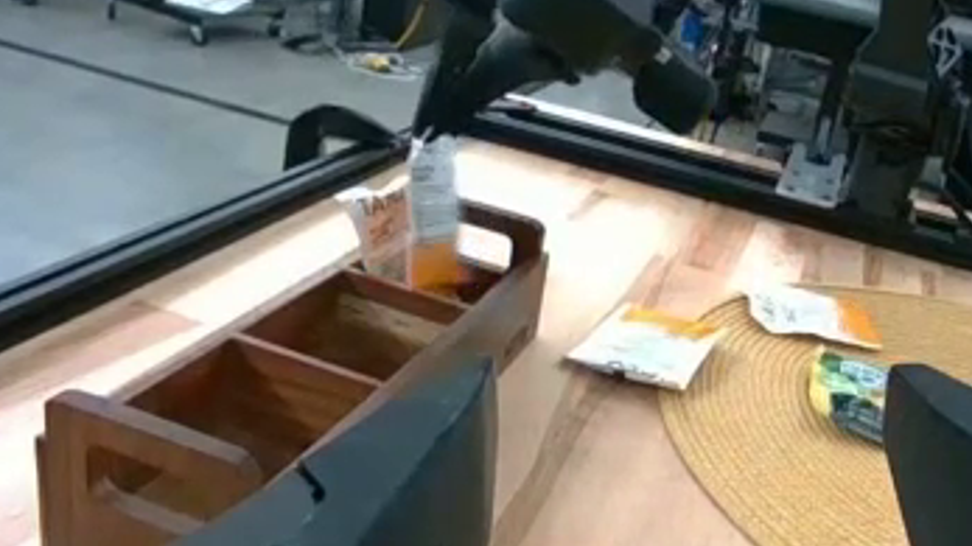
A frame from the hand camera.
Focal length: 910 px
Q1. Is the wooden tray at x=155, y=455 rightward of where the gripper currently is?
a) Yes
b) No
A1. b

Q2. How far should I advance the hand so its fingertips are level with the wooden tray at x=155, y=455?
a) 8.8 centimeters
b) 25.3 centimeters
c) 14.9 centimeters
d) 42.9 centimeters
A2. c

